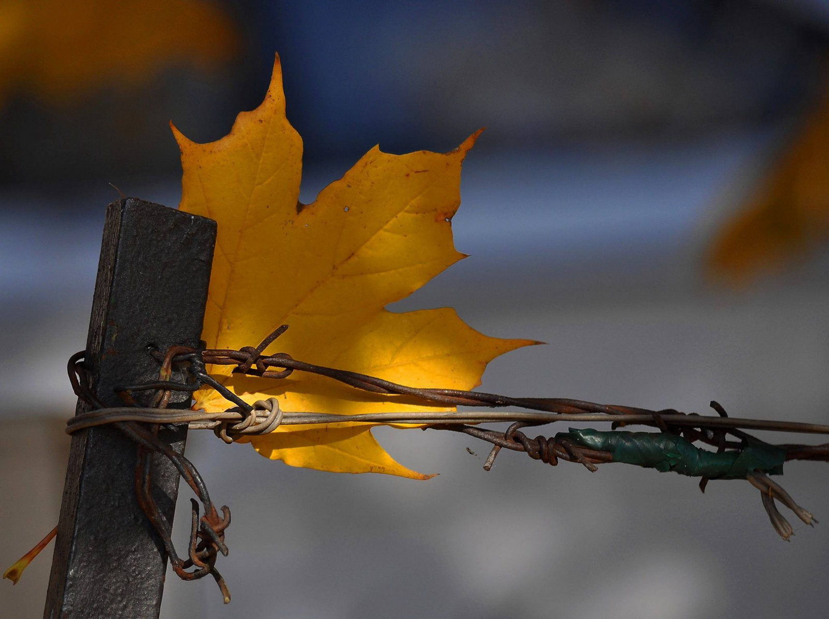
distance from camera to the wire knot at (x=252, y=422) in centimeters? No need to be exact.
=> The range from the camera to the wire knot at (x=252, y=422) is 16 cm.
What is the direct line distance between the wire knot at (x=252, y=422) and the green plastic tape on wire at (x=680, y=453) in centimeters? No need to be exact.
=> The distance from the wire knot at (x=252, y=422) to the green plastic tape on wire at (x=680, y=453) is 11 cm.
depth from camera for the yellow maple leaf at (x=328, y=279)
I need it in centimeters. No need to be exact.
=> The camera's distance to the yellow maple leaf at (x=328, y=279) comes out to 18 cm.
